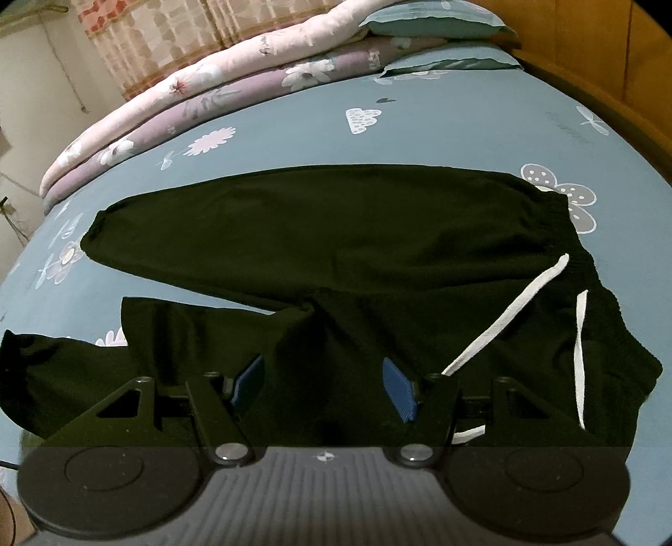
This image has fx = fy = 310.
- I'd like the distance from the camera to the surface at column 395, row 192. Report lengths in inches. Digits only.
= 14.4
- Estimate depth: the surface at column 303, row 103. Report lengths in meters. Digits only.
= 0.700
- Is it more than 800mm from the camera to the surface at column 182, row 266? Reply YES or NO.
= NO.
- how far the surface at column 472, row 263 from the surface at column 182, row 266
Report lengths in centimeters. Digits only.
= 35.1
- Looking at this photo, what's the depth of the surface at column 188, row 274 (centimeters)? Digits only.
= 37.4
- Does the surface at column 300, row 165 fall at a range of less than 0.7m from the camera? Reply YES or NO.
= YES.
